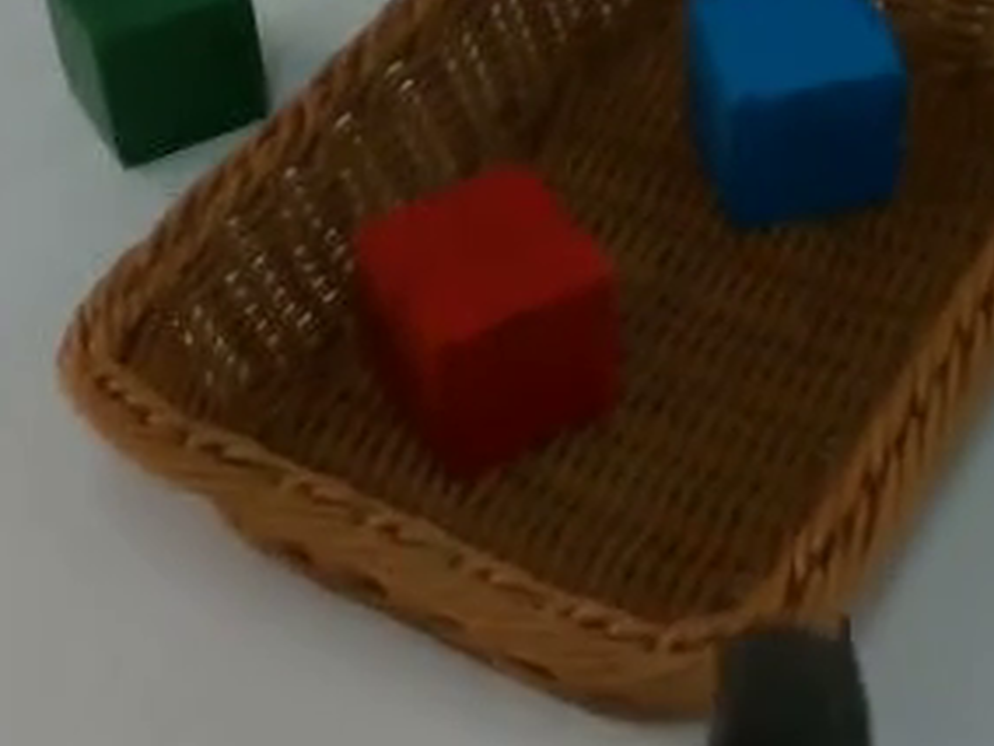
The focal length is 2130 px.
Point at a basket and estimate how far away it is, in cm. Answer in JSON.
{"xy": [810, 362], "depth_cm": 55.7}
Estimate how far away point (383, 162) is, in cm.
57.5
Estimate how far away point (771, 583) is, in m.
0.445
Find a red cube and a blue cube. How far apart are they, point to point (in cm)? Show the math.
Red cube: at (491, 295), depth ≈ 50.6 cm
Blue cube: at (792, 50), depth ≈ 56.9 cm
Offset in the image plane ≈ 9.9 cm
Depth offset = 56.9 - 50.6 = 6.3 cm
Straight-line distance = sqrt(offset in the image plane^2 + depth offset^2) = sqrt(9.9^2 + 6.3^2) = 11.7 cm
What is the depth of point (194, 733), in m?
0.491
